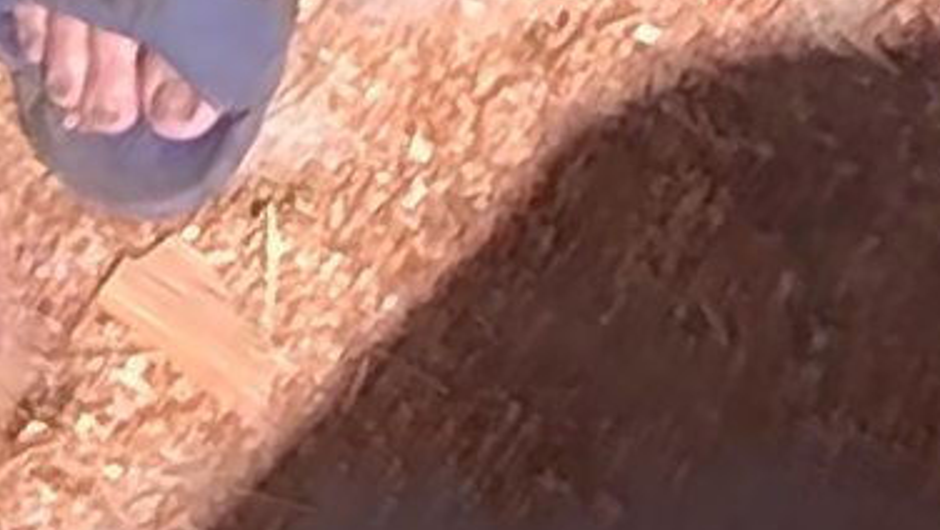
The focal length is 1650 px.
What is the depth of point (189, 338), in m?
0.543
